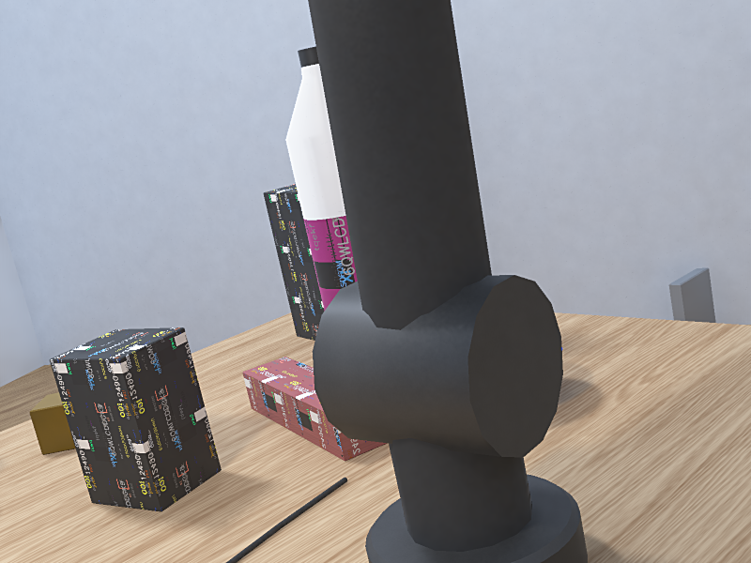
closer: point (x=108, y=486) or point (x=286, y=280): point (x=108, y=486)
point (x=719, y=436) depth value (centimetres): 62.3
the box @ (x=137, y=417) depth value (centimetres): 67.5
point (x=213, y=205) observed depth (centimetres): 430.2
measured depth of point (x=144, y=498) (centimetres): 69.5
